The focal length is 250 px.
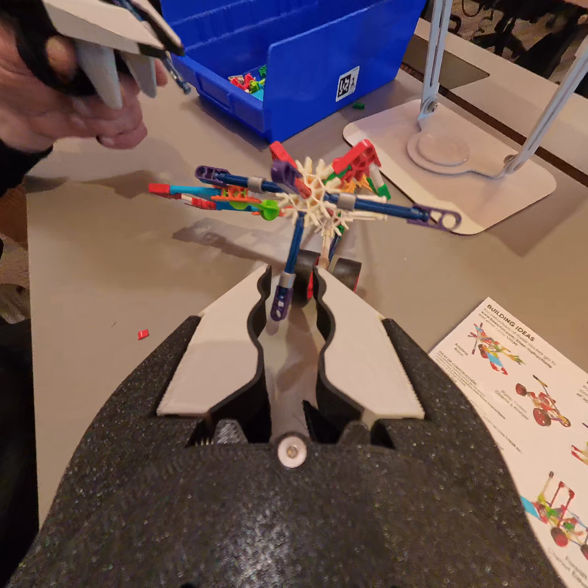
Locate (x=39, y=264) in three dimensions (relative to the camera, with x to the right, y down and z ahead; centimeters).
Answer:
(-25.4, -3.0, 24.6)

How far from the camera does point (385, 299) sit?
22.4 centimetres

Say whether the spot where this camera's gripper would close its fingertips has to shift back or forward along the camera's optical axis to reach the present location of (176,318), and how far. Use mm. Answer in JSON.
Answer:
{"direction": "forward", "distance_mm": 66}

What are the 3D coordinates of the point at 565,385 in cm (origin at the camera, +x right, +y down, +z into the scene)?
(19.9, 6.7, 18.1)

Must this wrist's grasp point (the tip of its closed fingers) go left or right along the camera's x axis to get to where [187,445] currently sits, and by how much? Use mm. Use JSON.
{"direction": "left", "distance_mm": 25}

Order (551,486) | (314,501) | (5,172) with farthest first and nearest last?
1. (5,172)
2. (551,486)
3. (314,501)

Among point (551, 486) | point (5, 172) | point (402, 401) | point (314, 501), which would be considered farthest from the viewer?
point (5, 172)

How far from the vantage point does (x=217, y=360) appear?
7.6 cm

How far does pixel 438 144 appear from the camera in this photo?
0.308 m

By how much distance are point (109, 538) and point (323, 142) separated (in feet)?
1.269

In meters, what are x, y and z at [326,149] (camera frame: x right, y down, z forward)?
(0.043, -0.190, 0.325)

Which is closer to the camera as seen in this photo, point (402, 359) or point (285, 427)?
point (402, 359)

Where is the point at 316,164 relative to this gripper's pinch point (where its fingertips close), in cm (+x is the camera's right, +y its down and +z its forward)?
(2.7, -14.8, 15.8)

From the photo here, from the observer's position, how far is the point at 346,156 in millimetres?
154

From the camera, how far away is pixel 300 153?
32.2cm

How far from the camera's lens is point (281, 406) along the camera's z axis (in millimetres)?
184

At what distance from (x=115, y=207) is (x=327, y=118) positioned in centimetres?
30.7

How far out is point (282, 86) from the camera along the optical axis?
0.882ft

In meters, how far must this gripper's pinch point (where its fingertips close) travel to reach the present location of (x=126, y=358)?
0.162

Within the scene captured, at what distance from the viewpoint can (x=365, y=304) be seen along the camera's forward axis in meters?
0.102

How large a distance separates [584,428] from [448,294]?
0.399ft

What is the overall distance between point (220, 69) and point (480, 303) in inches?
19.18

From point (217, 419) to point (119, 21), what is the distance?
22.2 centimetres

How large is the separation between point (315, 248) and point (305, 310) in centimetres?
7.0

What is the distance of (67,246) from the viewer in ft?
0.840

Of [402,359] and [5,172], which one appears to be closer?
[402,359]
